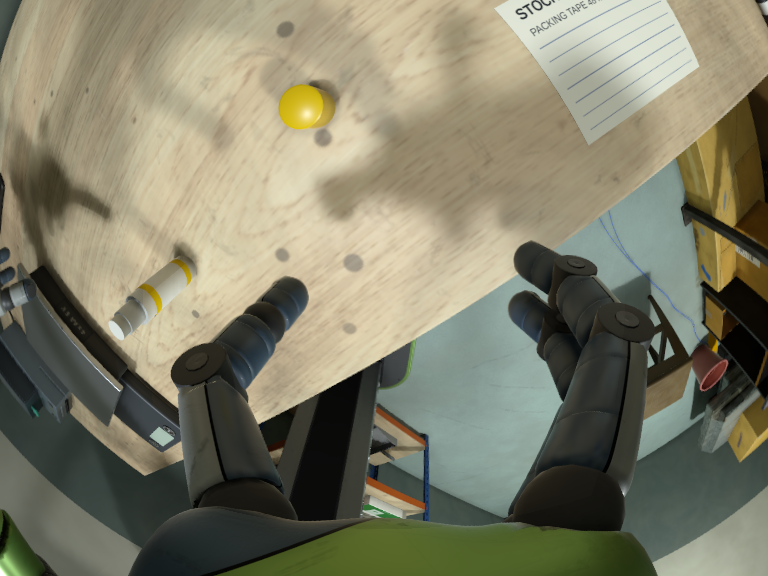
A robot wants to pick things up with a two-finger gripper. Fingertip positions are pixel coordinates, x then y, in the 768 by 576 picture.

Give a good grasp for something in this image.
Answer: [[306, 145], [321, 70]]

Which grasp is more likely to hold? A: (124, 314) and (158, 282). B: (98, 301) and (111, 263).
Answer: A

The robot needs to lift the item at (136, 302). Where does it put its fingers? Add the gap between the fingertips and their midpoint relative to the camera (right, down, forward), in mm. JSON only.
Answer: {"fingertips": [[124, 279], [162, 329]], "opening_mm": 46, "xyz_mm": [-172, 12, 172]}

